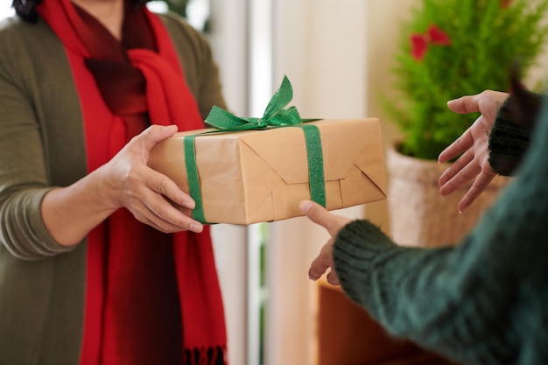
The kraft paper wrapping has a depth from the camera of 1.34 m.
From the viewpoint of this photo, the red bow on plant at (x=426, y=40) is 2.14 m away.
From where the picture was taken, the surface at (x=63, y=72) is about 1.62 m away.
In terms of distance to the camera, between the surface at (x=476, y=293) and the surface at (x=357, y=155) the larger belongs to the surface at (x=357, y=155).
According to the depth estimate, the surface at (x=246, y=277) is 2.49 m from the camera.
